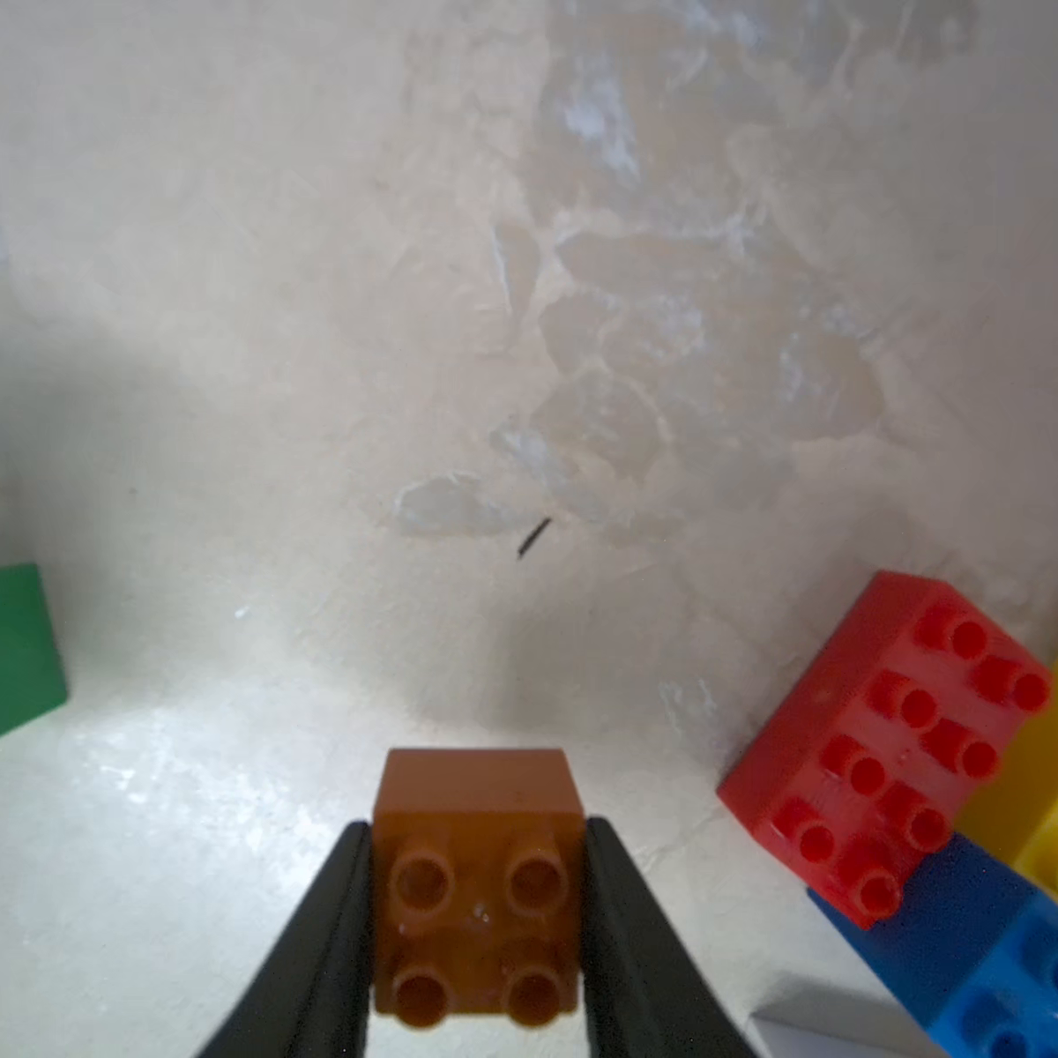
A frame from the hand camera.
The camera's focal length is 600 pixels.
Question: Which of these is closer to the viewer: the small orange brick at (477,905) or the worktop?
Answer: small orange brick

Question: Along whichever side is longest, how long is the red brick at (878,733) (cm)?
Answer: 6.2

